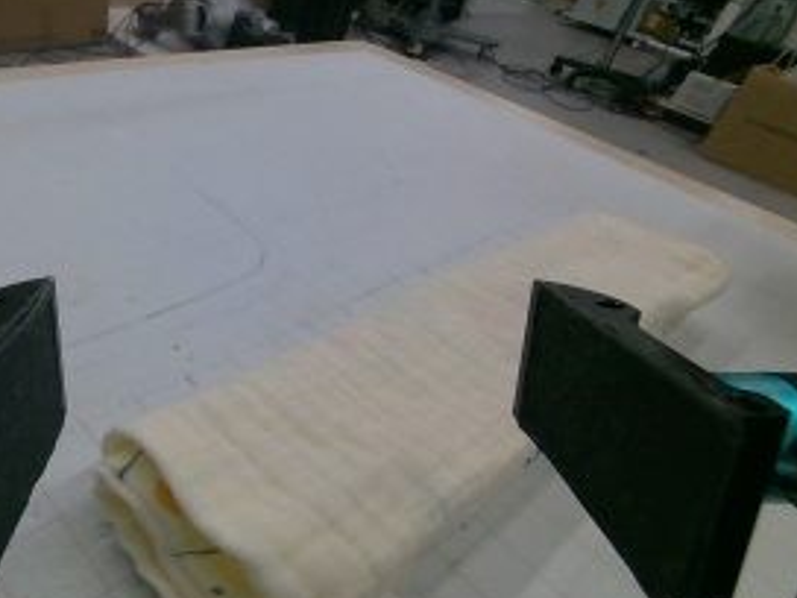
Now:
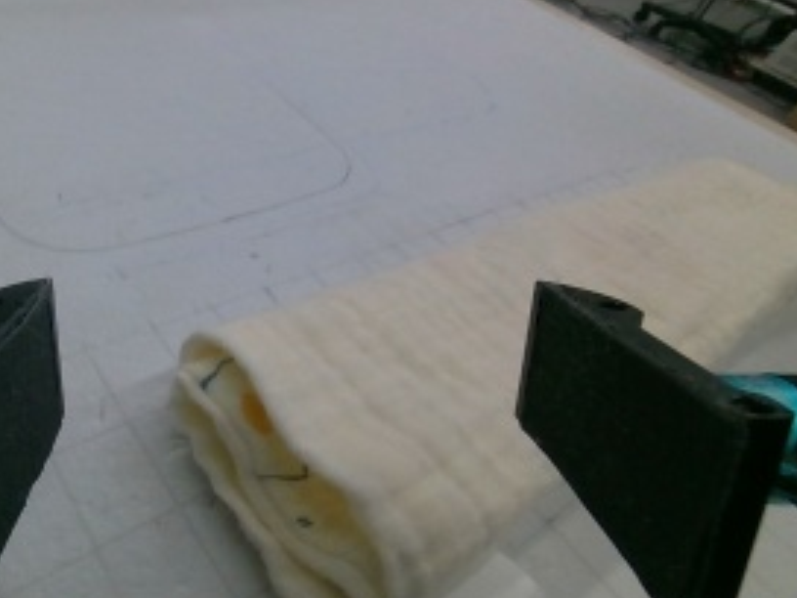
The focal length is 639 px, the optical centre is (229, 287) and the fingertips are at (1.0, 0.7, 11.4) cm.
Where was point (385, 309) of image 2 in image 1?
[284, 387]
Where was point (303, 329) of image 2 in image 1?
[209, 415]
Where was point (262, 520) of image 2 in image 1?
[180, 594]
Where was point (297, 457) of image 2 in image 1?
[202, 533]
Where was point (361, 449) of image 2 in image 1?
[258, 519]
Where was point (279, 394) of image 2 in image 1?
[184, 478]
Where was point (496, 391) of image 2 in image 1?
[385, 452]
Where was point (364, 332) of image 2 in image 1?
[265, 411]
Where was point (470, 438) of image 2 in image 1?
[359, 497]
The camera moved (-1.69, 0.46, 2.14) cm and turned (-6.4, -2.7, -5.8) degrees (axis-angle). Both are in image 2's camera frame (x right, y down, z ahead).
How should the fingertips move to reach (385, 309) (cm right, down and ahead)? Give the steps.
Match in image 1: (284, 387)
Lens distortion: small
Corrected for the turn = (284, 387) rotated by (6.4, 2.7, 5.8) degrees = (307, 322)
Parallax in x = 307 - 385 = -78 px
Pixels from centre = 307 - 229 = 78 px
Depth = (focal length × move right - pixels from centre × move ahead) / parallax = (639 × (-1.69) - 78 × 2.14) / (-78) = (-1079.91 - 166.92) / (-78) = -1246.83 / (-78) = 16.0 cm
Right of the camera = (x - centre x) × depth / focal length = (385 - 229) × 16.0 / 639 = 3.9 cm
Down from the camera = (y - centre y) × depth / focal length = (309 - 287) × 16.0 / 639 = 0.6 cm
From the fingertips = (right, down, depth) - fingertips = (3.9, 0.6, 16.0) - (1.0, 0.7, 11.4) = (2.9, -0.1, 4.6) cm
Would closing now pinch that exact spot? no
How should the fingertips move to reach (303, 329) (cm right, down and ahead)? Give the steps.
Match in image 1: (209, 415)
Lens distortion: small
Corrected for the turn = (209, 415) rotated by (6.4, 2.7, 5.8) degrees = (230, 341)
Parallax in x = 230 - 303 = -73 px
Pixels from centre = 230 - 229 = 1 px
Depth = (focal length × move right - pixels from centre × move ahead) / parallax = (639 × (-1.69) - 1 × 2.14) / (-73) = (-1079.91 - 2.14) / (-73) = -1082.05 / (-73) = 14.8 cm
Right of the camera = (x - centre x) × depth / focal length = (303 - 229) × 14.8 / 639 = 1.7 cm
Down from the camera = (y - centre y) × depth / focal length = (329 - 287) × 14.8 / 639 = 1.0 cm
From the fingertips = (right, down, depth) - fingertips = (1.7, 1.0, 14.8) - (1.0, 0.7, 11.4) = (0.7, 0.3, 3.4) cm
Would closing now pinch that exact spot? no
